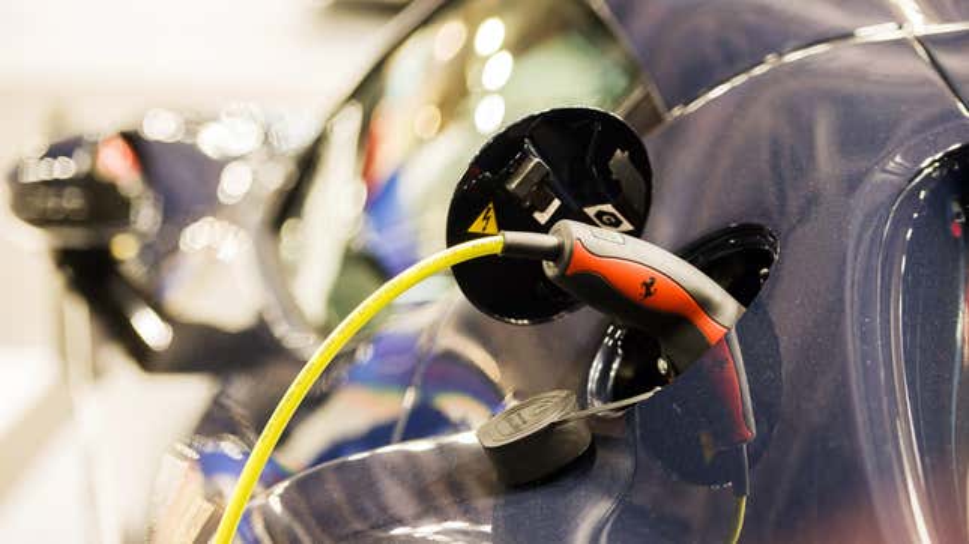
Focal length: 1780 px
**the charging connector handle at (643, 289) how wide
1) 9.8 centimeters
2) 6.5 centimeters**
2

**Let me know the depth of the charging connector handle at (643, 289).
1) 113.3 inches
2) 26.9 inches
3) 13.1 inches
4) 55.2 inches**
4

